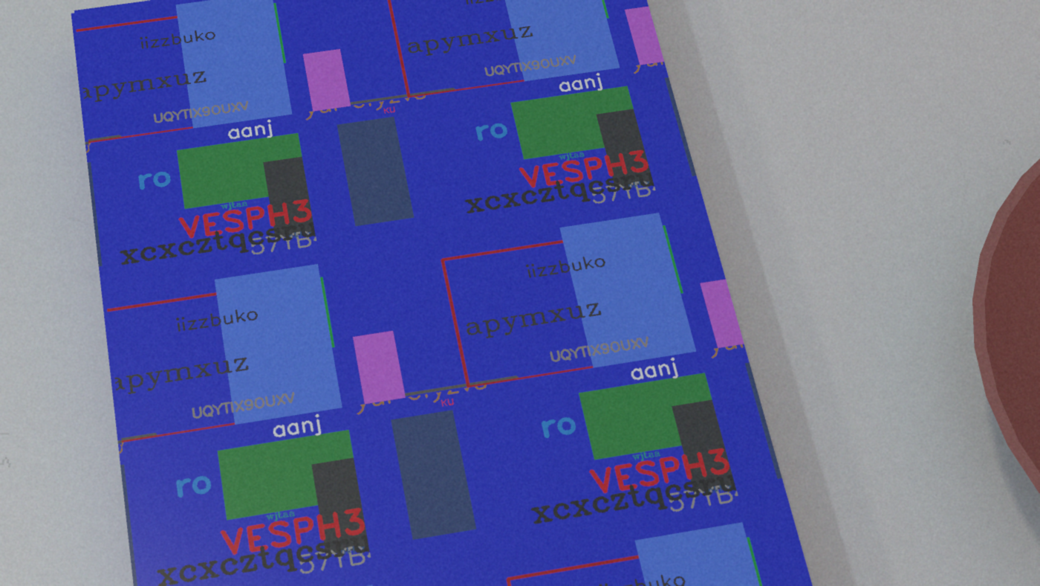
<question>From where this photo was taken, how far away is the surface at <292, 570>? In cm, please.</question>
<answer>Roughly 48.5 centimeters.</answer>
<question>Tell me the distance from the viewpoint to the surface at <800, 114>. In cm, please.</question>
<answer>Its depth is about 57.4 centimeters.</answer>
<question>Seen from the camera, which is farther off, the surface at <127, 4> or the surface at <584, 525>?</question>
<answer>I think the surface at <127, 4>.</answer>
<question>What is the distance between the camera and the surface at <154, 459>? In cm, please.</question>
<answer>Approximately 49.8 centimeters.</answer>
<question>Estimate depth: the surface at <550, 132>. In cm, please.</question>
<answer>Close to 54.9 centimeters.</answer>
<question>How far is the surface at <489, 132> from where the picture was taken? In cm, please.</question>
<answer>About 54.8 centimeters from the camera.</answer>
